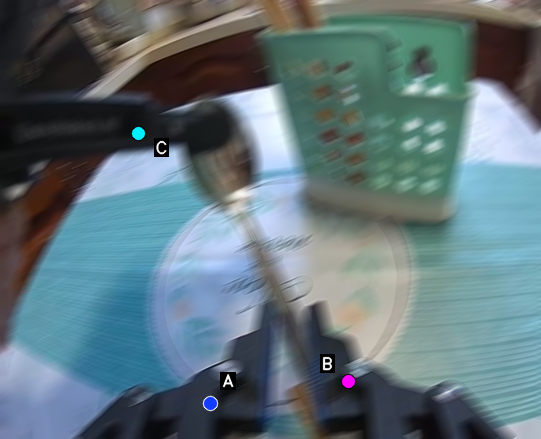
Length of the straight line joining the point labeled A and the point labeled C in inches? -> About 3.1 inches.
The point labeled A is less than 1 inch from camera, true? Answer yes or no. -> No.
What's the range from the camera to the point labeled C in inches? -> About 3.3 inches.
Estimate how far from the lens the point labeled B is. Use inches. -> About 2.5 inches.
